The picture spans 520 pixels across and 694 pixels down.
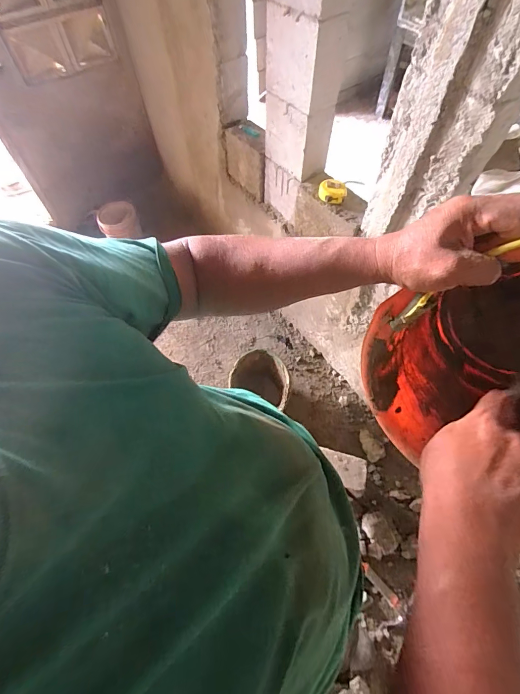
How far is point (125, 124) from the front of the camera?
5.322 feet

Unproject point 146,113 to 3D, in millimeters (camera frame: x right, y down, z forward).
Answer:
(-559, -1164, 1578)

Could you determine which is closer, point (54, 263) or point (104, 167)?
point (54, 263)

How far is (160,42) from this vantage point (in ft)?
3.926

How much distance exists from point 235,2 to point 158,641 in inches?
50.65

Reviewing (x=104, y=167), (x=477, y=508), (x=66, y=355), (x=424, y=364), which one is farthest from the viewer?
(x=104, y=167)

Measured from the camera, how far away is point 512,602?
24.6cm

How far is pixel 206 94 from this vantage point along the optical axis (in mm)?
1171

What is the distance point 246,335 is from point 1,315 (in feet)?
4.541

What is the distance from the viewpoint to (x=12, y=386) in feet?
0.605

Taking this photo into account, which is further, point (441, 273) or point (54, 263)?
point (441, 273)

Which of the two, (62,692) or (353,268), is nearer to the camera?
(62,692)

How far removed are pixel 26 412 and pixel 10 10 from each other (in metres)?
1.789

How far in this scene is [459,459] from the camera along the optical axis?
302mm

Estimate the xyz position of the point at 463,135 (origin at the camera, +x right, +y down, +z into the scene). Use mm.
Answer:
(348, -368, 561)

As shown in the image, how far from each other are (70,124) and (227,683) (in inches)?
80.62

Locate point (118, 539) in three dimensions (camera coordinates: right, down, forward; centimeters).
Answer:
(-7.3, 9.5, 19.9)

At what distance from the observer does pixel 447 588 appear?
9.94 inches

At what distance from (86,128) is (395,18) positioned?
1.990 metres

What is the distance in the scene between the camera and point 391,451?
52.92 inches

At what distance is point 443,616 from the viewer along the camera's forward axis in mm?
247

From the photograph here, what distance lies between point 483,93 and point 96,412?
2.230 ft

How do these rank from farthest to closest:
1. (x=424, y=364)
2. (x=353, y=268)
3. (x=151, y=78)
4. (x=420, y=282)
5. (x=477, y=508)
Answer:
(x=151, y=78)
(x=424, y=364)
(x=353, y=268)
(x=420, y=282)
(x=477, y=508)
